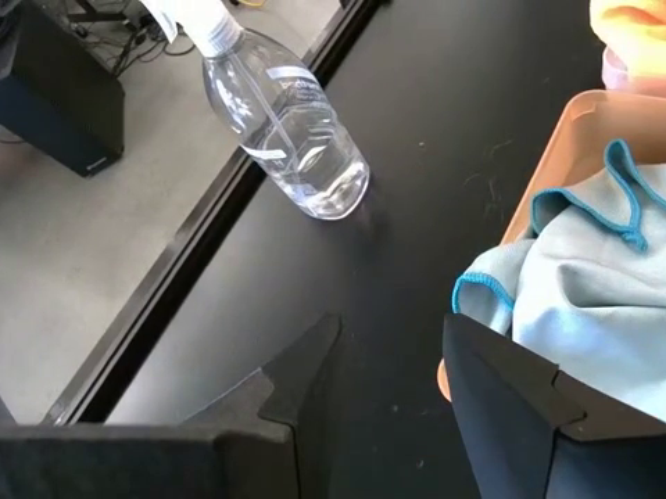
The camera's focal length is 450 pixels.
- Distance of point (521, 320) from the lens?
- Somewhere near 247 mm.
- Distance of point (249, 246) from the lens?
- Somewhere near 492 mm.
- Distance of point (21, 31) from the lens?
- Somewhere near 1964 mm.
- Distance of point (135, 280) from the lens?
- Somewhere near 1842 mm.
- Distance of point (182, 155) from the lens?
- Somewhere near 2074 mm.
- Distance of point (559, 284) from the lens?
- Somewhere near 241 mm.
